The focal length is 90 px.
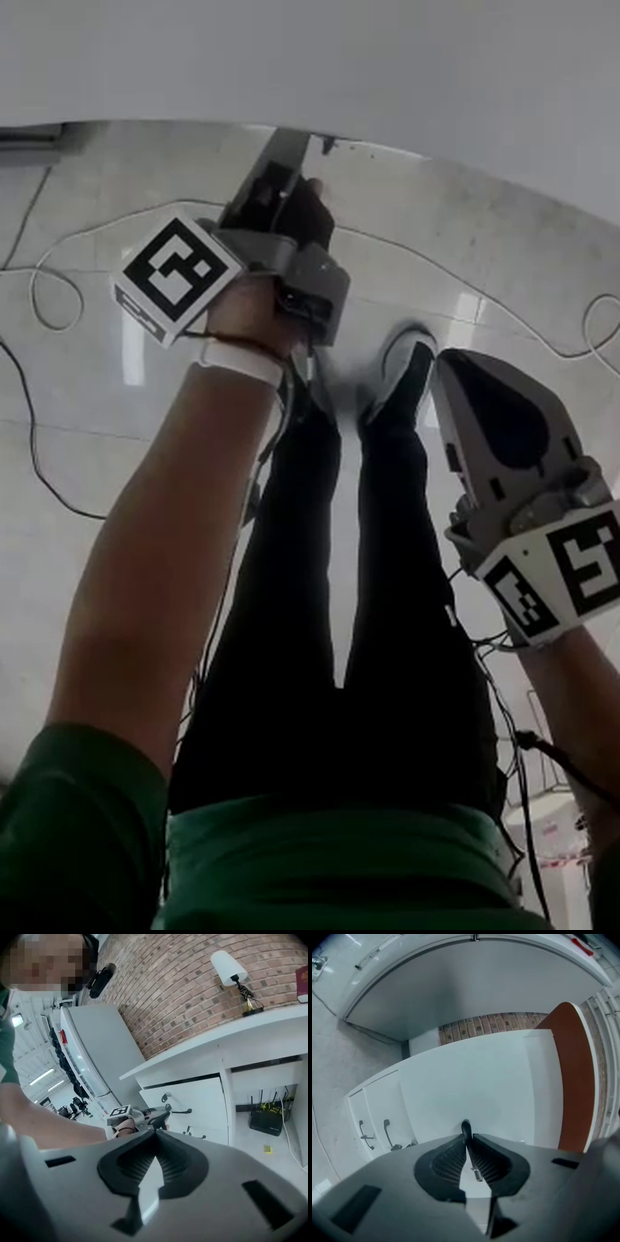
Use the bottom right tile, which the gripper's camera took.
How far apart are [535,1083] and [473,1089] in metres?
0.098

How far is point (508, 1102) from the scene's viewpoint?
12.6cm

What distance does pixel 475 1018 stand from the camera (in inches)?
23.81

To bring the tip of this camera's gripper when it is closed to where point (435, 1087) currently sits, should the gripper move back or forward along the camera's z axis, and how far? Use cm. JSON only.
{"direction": "forward", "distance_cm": 2.3}

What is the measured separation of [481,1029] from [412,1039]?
554 millimetres

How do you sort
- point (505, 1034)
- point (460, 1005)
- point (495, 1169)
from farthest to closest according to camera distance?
point (460, 1005) > point (505, 1034) > point (495, 1169)

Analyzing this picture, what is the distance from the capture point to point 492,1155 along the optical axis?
6.5cm

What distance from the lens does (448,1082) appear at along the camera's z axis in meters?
0.130

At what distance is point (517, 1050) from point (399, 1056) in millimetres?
807

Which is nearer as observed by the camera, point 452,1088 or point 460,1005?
point 452,1088

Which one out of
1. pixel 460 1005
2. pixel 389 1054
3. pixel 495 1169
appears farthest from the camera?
pixel 389 1054

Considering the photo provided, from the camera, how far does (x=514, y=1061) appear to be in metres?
0.120

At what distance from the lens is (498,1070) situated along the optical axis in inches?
4.86

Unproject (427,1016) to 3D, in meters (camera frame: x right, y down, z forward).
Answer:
(-0.230, -0.431, 0.437)

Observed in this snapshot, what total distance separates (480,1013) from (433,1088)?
65.4 cm

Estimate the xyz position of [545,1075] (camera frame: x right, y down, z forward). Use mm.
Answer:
(128, -21, 116)

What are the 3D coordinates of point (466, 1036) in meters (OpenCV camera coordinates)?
(0.001, -0.391, 0.632)

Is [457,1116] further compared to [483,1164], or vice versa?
[457,1116]

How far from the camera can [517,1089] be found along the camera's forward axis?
124 mm

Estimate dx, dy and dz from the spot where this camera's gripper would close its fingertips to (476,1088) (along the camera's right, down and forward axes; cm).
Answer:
(0.5, -5.4, 1.9)

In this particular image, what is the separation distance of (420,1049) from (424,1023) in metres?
0.207

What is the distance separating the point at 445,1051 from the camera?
0.126 meters

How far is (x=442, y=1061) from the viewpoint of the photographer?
128 millimetres

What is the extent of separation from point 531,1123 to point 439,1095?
0.518ft

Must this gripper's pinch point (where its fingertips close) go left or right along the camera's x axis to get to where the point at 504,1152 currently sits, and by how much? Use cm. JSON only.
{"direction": "right", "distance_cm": 1.9}

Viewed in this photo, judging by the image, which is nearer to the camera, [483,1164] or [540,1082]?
[483,1164]

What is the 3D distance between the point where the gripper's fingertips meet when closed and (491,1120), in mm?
35
